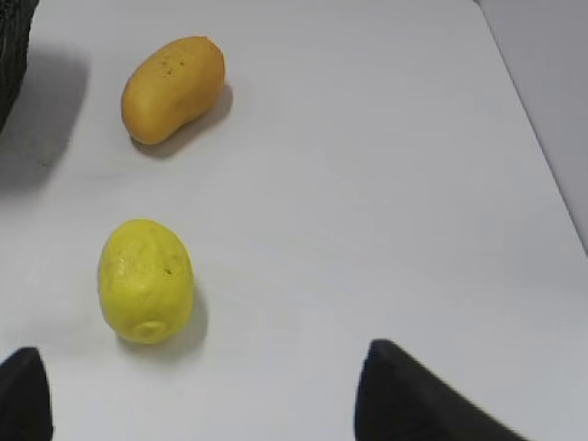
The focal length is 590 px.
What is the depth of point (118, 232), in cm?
37.0
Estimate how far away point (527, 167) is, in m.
0.47
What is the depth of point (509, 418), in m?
0.35
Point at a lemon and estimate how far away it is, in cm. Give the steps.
Position in the image: (144, 269)
Edges: (146, 219), (146, 343)
Size in pixels = 343 − 219 = 124 px
Real size ≈ 7.6 cm
Distance from the camera = focal length × real size ÷ size in pixels = 590 × 7.6 ÷ 124 = 36.2 cm
